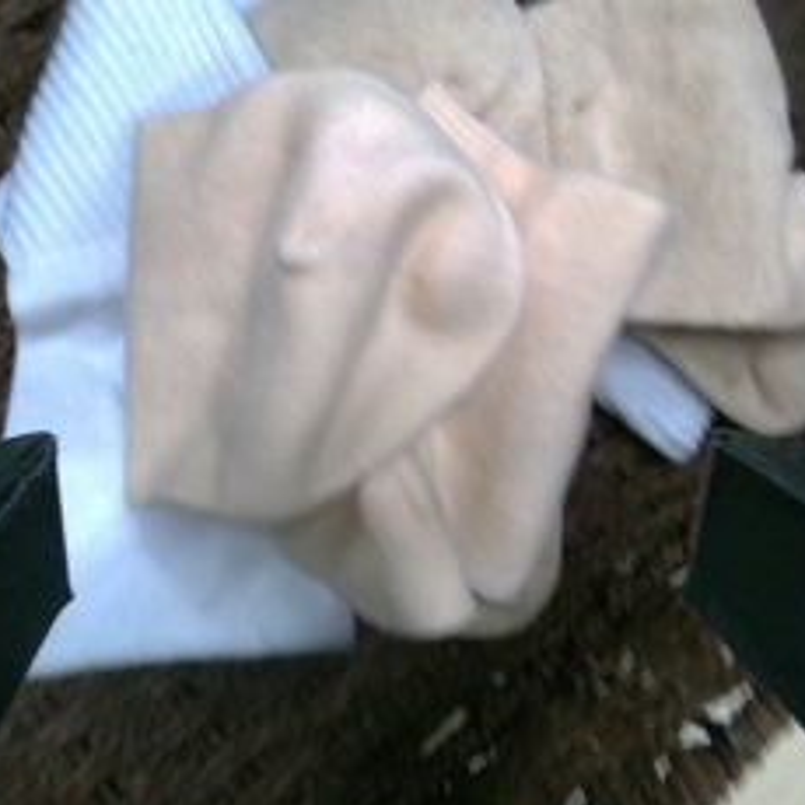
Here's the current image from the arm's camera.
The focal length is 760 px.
Would swinging the camera right bring the white cloth at x=187, y=586 closer to the middle of the image?
[A] yes
[B] no

B

For someone standing in front of the camera and facing it, is the white cloth at x=187, y=586 to their right or left?
[A] right
[B] left

A

